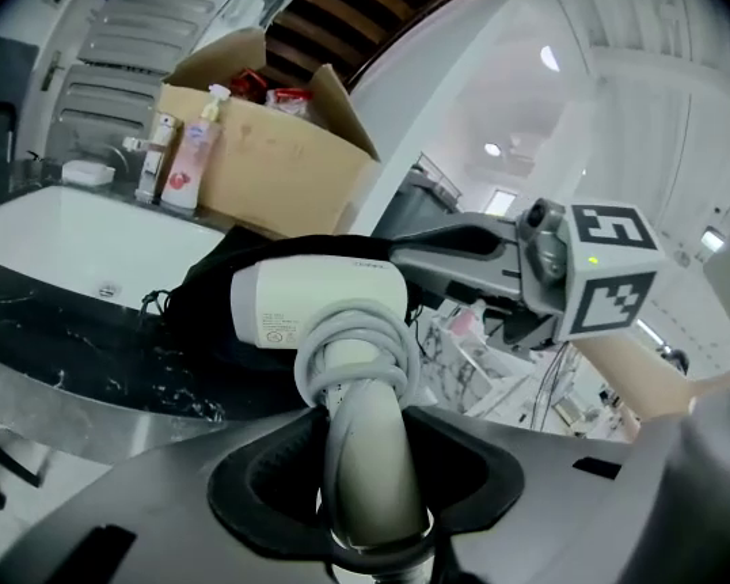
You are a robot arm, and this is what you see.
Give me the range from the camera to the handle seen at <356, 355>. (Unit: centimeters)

10.0 centimeters.

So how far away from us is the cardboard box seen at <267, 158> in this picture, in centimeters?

39.0 centimeters.

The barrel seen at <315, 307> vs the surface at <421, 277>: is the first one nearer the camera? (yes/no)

Yes.

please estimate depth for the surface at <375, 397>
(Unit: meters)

0.089 meters.

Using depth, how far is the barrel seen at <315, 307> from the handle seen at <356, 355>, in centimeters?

3.5 centimeters.

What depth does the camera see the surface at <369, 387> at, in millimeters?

92 millimeters.

